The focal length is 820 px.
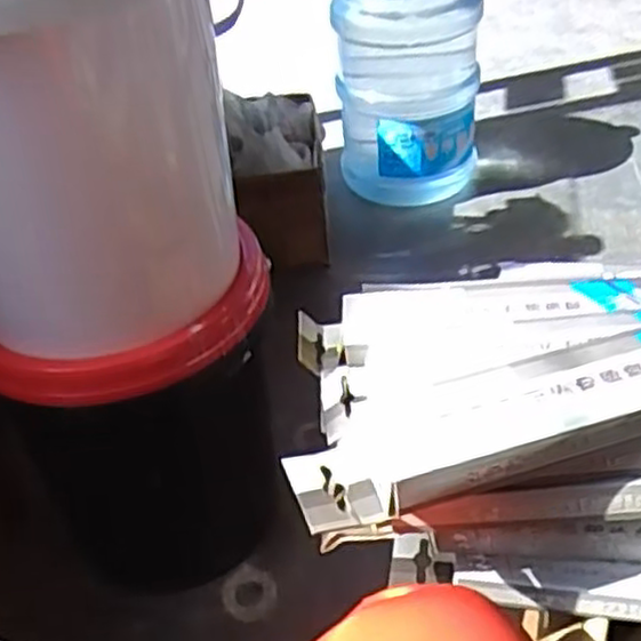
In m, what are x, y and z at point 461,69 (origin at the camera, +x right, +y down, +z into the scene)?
(0.255, -0.457, 1.497)

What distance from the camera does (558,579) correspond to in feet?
1.500

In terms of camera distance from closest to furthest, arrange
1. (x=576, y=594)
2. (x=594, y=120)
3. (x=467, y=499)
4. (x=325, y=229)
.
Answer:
1. (x=467, y=499)
2. (x=576, y=594)
3. (x=325, y=229)
4. (x=594, y=120)

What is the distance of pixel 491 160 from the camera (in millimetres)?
1594

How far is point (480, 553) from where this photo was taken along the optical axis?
0.470m

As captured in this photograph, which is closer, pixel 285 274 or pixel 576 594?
pixel 576 594

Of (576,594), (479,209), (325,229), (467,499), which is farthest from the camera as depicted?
(479,209)

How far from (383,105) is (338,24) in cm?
15.6

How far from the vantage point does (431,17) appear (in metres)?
1.318

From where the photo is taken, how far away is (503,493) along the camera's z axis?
1.344 feet

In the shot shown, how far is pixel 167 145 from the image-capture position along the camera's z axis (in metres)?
0.838

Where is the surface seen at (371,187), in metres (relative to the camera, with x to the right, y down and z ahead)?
(0.096, -0.248, 1.538)

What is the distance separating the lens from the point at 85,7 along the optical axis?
1.747 ft

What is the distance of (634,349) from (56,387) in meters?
0.481

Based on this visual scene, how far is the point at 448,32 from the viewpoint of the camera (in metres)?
1.348

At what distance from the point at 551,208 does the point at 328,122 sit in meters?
0.572

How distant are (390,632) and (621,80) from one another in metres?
1.756

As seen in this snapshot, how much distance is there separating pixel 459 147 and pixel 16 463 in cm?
97.5

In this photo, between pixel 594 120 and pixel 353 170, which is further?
pixel 594 120

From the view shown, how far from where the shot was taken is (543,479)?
1.337 feet

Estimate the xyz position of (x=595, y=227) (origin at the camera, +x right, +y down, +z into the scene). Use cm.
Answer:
(48.3, -16.2, 144.3)

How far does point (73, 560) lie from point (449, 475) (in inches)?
24.82

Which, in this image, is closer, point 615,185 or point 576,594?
point 576,594
